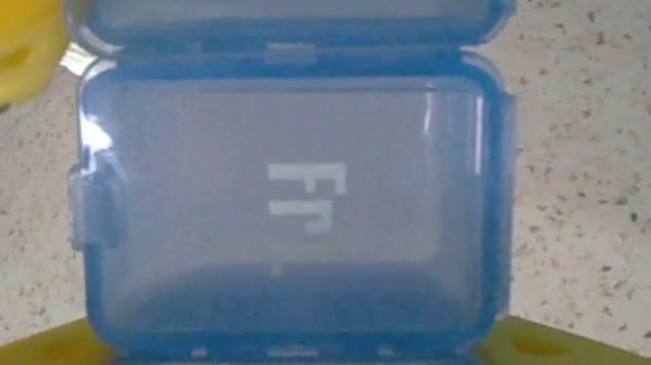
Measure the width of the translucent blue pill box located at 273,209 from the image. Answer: 2.7 centimeters.
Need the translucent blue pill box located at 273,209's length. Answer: 4.1 centimeters.
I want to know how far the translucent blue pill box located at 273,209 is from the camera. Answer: 6.9 centimeters.
